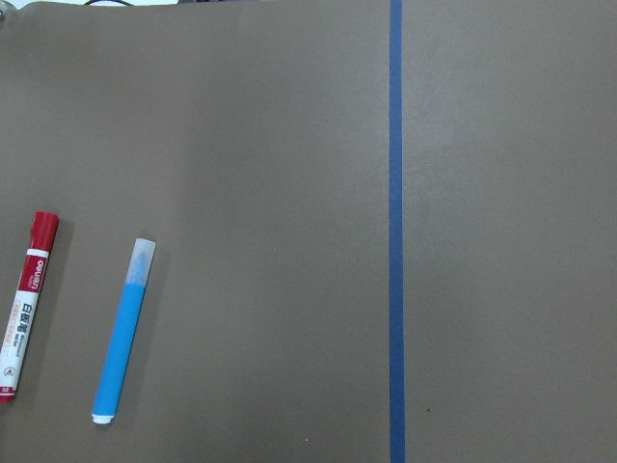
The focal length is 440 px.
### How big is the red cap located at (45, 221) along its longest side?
3.0cm

